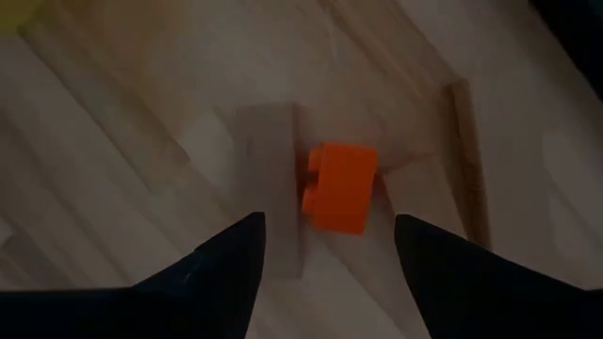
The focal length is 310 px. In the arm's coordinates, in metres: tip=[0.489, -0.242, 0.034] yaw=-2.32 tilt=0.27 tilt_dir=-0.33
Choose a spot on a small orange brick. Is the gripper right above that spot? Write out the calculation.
Small orange brick: pixel (341, 186)
Where the gripper would land: (334, 219)
Gap right in the image ≈ 0.002 m
Gap up in the image ≈ 0.013 m
Image right, in the arm's axes = (cos(yaw), sin(yaw)) = (cos(-2.32), sin(-2.32)) = (-0.681, -0.732)
Image up, in the arm's axes = (-sin(yaw), cos(yaw)) = (0.732, -0.681)
Move = gap right × image right + gap up × image up = 0.002 × (-0.681, -0.732) + 0.013 × (0.732, -0.681) = (0.008, -0.010) m
Target = tip + move = (0.489, -0.242) + (0.008, -0.010) = (0.497, -0.252) m
Length of the move = √(0.008² + (-0.010)²) = 0.013 m
Lined up (within 0.02 m)? 0.013 < 0.02, so yes
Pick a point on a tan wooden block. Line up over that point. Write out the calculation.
Tan wooden block: pixel (273, 188)
Where the gripper would land: (334, 219)
Gap right in the image ≈ -0.027 m
Gap up in the image ≈ 0.007 m
Image right, in the arm's axes = (cos(yaw), sin(yaw)) = (cos(-2.32), sin(-2.32)) = (-0.681, -0.732)
Image up, in the arm's axes = (-sin(yaw), cos(yaw)) = (0.732, -0.681)
Move = gap right × image right + gap up × image up = -0.027 × (-0.681, -0.732) + 0.007 × (0.732, -0.681) = (0.024, 0.015) m
Target = tip + move = (0.489, -0.242) + (0.024, 0.015) = (0.513, -0.227) m
Length of the move = √(0.024² + 0.015²) = 0.028 m
Lined up before the move (within 0.02 m)? 0.028 ≥ 0.02, so no
